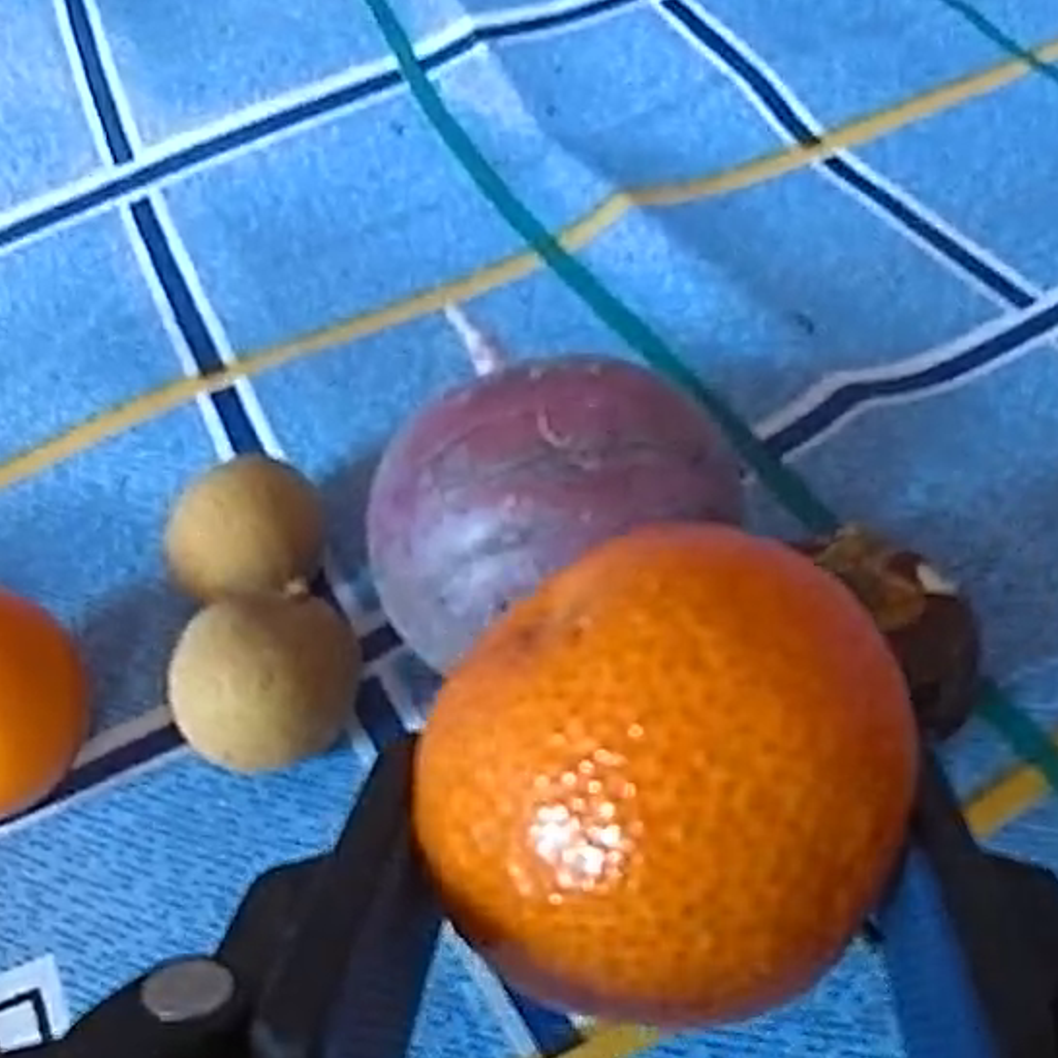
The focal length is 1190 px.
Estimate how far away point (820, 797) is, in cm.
9.0
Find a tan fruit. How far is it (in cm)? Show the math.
Pixel: (264, 675)
Opposite edges: (261, 596), (269, 771)
Size in the image = √((269 - 261)² + (771 - 596)²) = 175 px
Actual size ≈ 2.5 cm
Depth = focal length · actual size / size in the image = 1190 · 2.5 / 175 = 17.0 cm
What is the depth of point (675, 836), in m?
0.087
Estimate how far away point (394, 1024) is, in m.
0.087
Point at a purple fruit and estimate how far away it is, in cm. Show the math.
Pixel: (522, 464)
Opposite edges: (373, 567), (694, 404)
Size in the image = √((694 - 373)² + (567 - 404)²) = 360 px
Actual size ≈ 4.8 cm
Depth = focal length · actual size / size in the image = 1190 · 4.8 / 360 = 15.9 cm
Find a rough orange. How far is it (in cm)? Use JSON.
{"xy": [663, 779], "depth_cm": 8.8}
